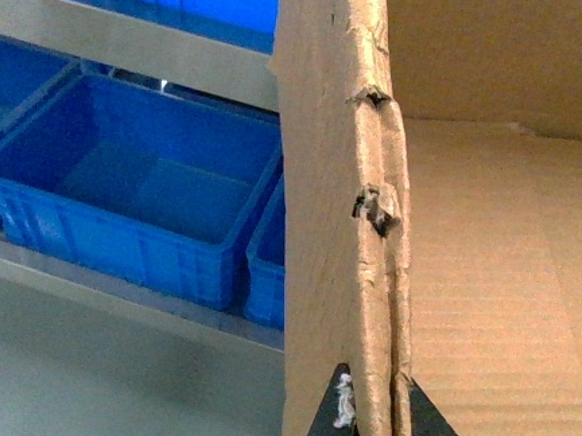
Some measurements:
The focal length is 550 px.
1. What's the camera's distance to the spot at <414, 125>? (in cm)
34.1 centimeters
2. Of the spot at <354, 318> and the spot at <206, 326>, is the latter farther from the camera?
yes
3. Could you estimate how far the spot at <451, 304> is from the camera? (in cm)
28.0 centimeters
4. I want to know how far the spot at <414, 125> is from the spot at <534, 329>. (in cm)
14.2 centimeters
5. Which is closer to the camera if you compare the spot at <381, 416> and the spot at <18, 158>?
the spot at <381, 416>
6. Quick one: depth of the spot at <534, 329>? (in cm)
27.8 centimeters
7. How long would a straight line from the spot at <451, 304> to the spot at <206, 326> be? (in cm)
61.1 centimeters
